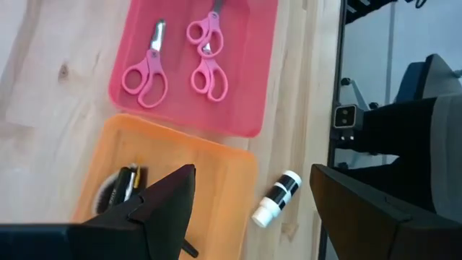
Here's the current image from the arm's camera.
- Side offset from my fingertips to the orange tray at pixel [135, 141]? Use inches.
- left by 5.3 in
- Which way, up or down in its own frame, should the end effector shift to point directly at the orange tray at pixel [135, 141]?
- down
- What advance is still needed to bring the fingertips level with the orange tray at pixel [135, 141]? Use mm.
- 176 mm
